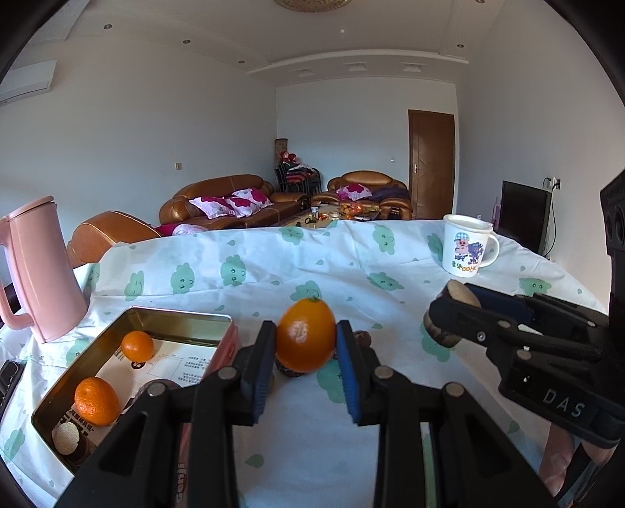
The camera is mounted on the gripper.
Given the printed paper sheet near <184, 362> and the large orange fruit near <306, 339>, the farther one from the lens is the printed paper sheet.
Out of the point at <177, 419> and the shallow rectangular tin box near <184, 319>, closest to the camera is the point at <177, 419>.
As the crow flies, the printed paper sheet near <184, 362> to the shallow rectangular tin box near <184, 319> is 46 millimeters.
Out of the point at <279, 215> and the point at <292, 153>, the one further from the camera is the point at <292, 153>.
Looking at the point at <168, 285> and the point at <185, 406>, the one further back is the point at <168, 285>.
